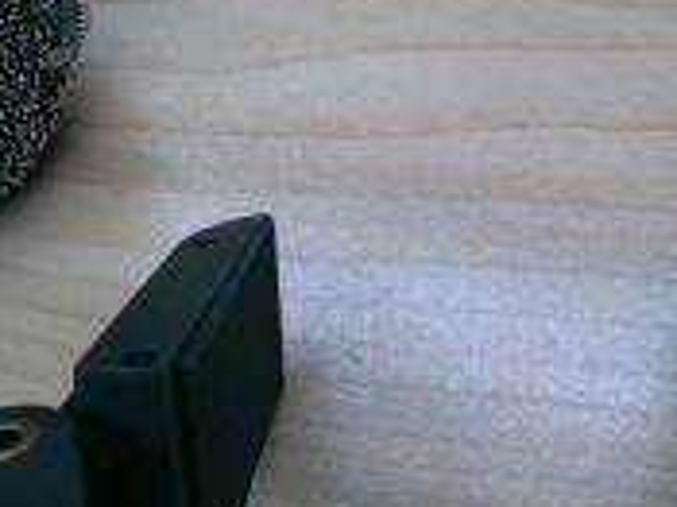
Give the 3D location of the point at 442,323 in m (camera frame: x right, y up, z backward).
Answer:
(0.014, -0.009, -0.113)

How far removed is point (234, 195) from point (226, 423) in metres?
0.06

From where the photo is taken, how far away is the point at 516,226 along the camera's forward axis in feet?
0.39

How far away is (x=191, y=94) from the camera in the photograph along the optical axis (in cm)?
13.5

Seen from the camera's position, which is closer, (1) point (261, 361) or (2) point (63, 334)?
(1) point (261, 361)

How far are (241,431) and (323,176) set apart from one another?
0.05 m

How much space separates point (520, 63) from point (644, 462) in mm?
66

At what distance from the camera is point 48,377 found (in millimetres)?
115

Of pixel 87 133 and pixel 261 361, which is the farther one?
pixel 87 133

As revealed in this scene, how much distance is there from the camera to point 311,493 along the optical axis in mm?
104

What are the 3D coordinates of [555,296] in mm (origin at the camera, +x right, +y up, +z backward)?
(30, -6, -113)

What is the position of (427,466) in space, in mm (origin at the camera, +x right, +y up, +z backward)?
(11, -26, -104)

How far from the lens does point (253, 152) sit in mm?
129

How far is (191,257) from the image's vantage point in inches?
3.40

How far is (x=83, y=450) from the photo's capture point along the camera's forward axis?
2.68 inches

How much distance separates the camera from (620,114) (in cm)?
12.7

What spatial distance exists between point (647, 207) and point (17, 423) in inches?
3.48

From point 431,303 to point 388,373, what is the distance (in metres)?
0.01

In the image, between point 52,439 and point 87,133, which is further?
point 87,133

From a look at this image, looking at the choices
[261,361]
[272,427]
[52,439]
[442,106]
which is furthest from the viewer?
[442,106]

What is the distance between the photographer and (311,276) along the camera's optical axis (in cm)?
11.8

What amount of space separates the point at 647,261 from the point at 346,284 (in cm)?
4.3

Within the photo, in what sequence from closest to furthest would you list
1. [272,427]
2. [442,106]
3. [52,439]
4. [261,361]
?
[52,439], [261,361], [272,427], [442,106]
